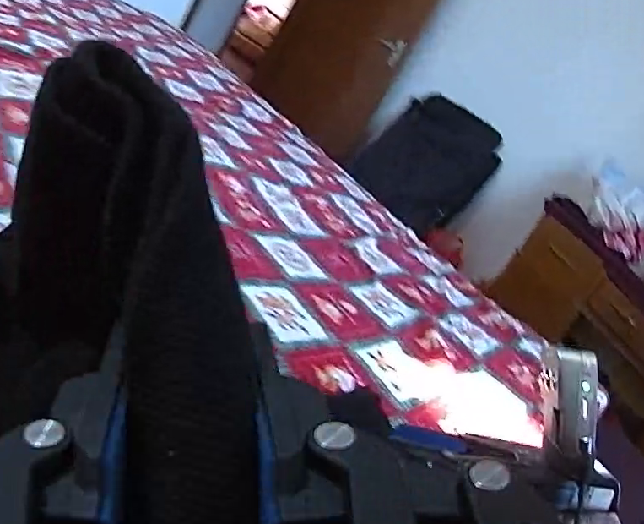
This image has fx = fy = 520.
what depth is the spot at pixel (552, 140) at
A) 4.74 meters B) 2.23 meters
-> B
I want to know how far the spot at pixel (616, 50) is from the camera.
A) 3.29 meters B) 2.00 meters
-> B
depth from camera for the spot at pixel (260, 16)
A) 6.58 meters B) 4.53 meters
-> B
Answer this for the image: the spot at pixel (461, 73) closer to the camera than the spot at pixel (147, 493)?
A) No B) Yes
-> A
